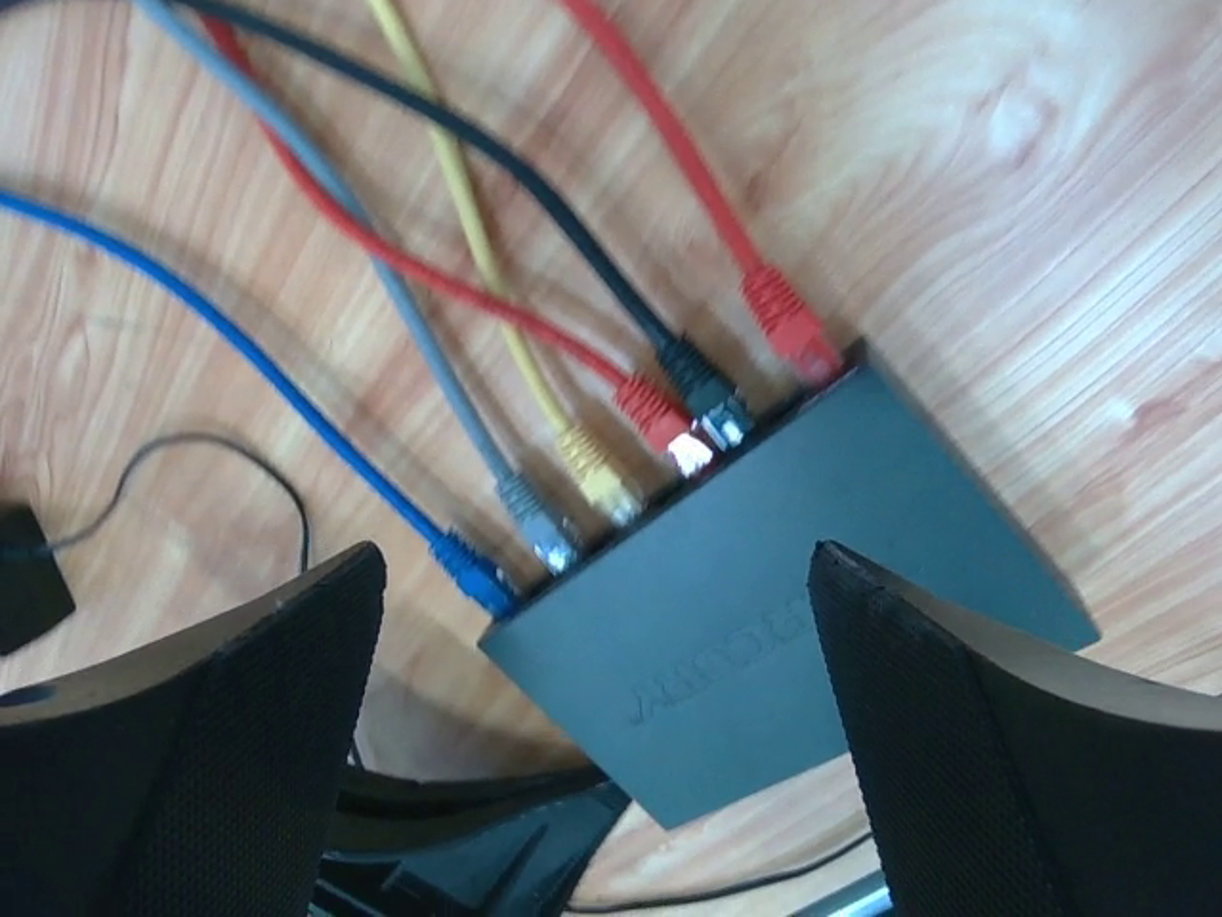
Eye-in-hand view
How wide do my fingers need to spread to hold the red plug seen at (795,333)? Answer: Approx. 1.2 cm.
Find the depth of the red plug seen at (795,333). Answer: Approx. 18.9 cm.
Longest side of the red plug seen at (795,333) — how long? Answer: Approx. 3.4 cm.
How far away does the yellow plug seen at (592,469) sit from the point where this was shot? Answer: Approx. 22.4 cm.
